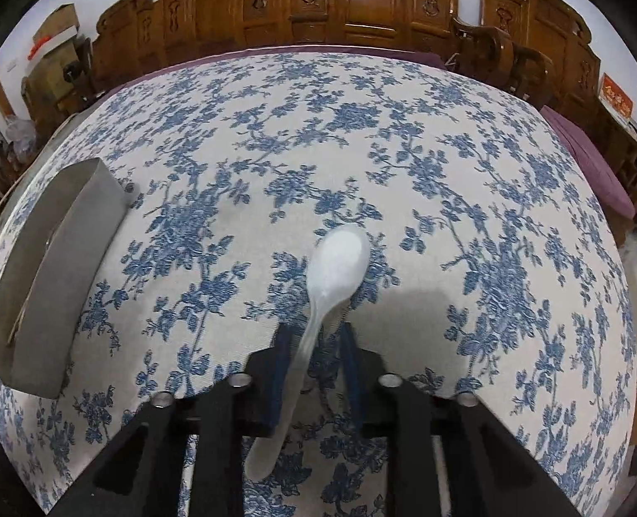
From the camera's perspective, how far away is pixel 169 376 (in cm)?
11.7

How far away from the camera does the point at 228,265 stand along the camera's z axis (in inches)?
5.98

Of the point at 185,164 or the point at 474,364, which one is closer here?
the point at 474,364

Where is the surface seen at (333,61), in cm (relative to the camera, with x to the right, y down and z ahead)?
(2.6, -33.6, 34.2)

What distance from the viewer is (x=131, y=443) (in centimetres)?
4.2

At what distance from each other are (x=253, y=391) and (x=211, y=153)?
21.5 cm

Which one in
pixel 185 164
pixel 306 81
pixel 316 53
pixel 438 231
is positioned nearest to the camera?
pixel 438 231

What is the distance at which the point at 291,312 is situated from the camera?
0.445ft

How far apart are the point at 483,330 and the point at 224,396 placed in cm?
13.9

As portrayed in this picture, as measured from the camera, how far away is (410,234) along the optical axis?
15.8 centimetres

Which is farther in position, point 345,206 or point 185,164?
point 185,164

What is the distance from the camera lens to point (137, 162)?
22.4 centimetres

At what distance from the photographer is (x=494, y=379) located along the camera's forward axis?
0.109m

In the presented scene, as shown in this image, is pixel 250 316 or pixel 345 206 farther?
pixel 345 206

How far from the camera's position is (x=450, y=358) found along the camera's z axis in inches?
4.67

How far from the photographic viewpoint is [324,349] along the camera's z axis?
0.411ft

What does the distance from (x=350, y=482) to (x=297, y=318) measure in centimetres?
9.3

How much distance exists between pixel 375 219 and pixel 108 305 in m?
0.201

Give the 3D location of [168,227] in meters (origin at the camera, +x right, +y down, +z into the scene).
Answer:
(-0.113, -0.025, 0.171)

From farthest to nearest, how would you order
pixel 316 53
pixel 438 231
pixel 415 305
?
pixel 316 53 → pixel 438 231 → pixel 415 305

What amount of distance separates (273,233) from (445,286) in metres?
0.112

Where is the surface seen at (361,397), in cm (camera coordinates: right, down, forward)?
(1.4, 4.3, 7.1)

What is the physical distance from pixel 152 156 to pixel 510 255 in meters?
0.351
